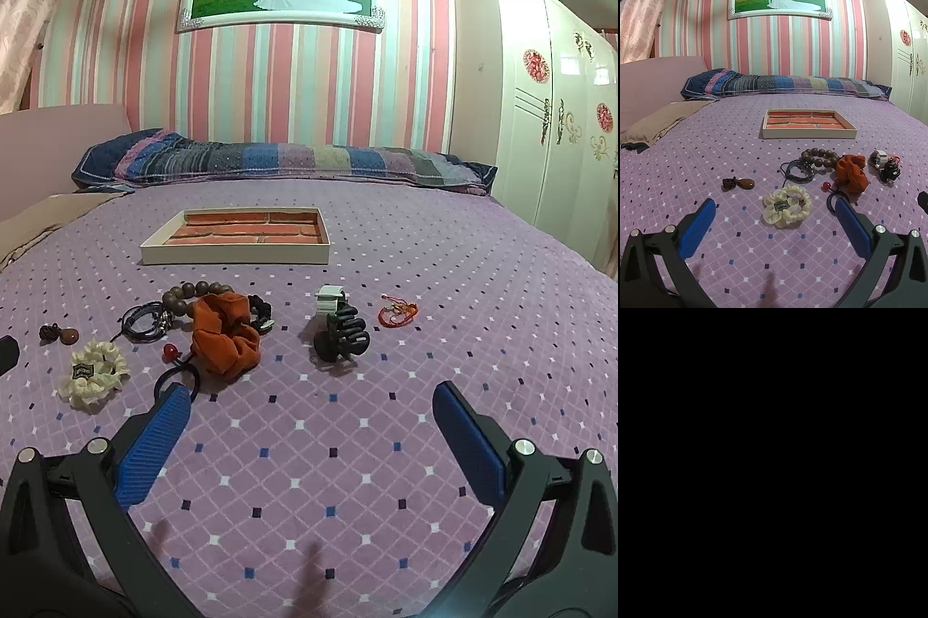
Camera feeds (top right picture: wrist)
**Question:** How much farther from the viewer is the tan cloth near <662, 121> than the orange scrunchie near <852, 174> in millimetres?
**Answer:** 406

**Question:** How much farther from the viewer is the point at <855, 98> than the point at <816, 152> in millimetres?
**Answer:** 754

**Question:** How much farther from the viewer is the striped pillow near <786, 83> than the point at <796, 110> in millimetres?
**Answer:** 539

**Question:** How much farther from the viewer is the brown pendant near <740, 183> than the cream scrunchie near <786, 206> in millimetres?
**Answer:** 55

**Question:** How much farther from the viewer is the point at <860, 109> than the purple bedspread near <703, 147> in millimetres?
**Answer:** 373

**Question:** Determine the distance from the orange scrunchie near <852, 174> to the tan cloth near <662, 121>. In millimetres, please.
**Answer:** 907

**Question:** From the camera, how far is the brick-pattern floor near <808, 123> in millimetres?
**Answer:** 581

